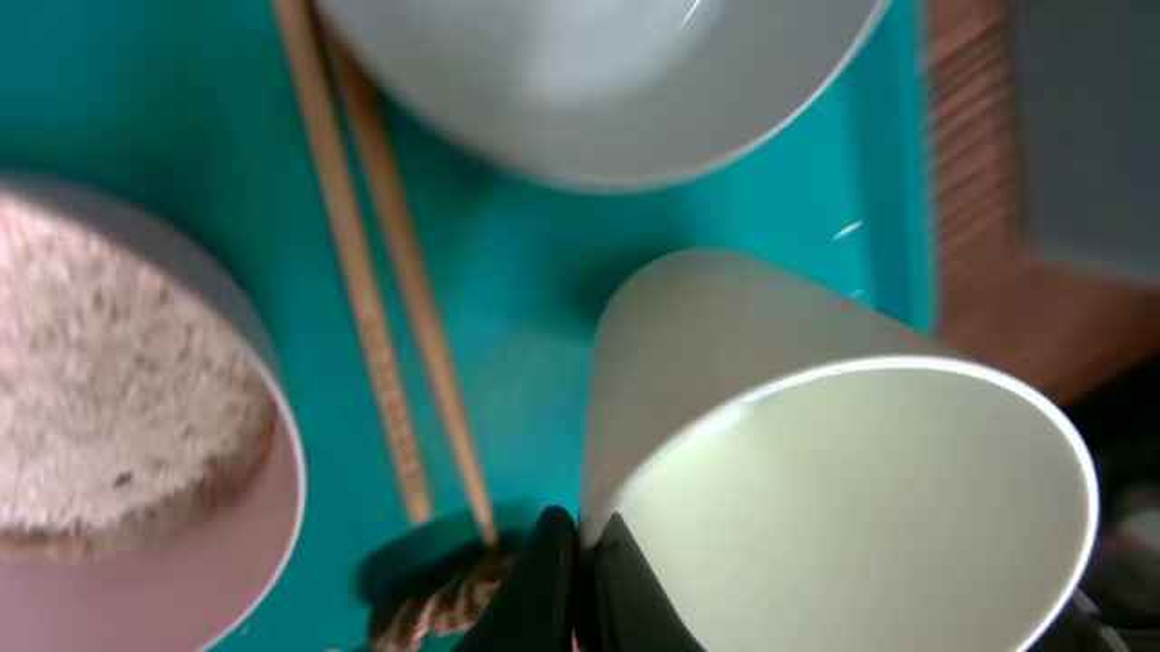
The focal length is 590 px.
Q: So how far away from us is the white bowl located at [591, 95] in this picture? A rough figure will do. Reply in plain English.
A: The camera is 148 millimeters from the white bowl located at [591, 95].
